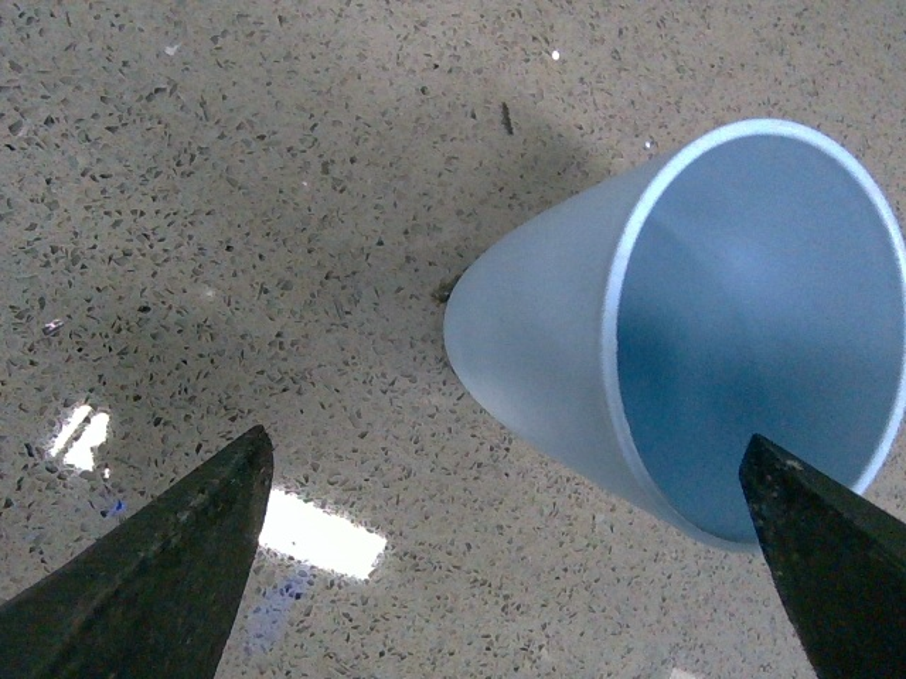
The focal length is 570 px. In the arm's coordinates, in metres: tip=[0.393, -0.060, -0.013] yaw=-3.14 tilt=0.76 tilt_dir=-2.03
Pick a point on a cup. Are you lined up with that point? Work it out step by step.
Cup: pixel (566, 355)
Where the gripper would land if lowered straight down: (376, 439)
Offset right in the image ≈ 0.005 m
Offset up in the image ≈ 0.017 m
Image right, in the arm's axes = (cos(yaw), sin(yaw)) = (cos(-3.14), sin(-3.14)) = (-1.000, -0.002)
Image up, in the arm's axes = (-sin(yaw), cos(yaw)) = (0.002, -1.000)
Move = offset right * image right + offset up * image up = 0.005 * (-1.000, -0.002) + 0.017 * (0.002, -1.000) = (-0.005, -0.017) m
New position = tip + move = (0.393, -0.060) + (-0.005, -0.017) = (0.388, -0.077) m
Length of the move = sqrt((-0.005)^2 + (-0.017)^2) = 0.018 m
Lined up (within 0.02 m)? 0.018 < 0.02, so yes
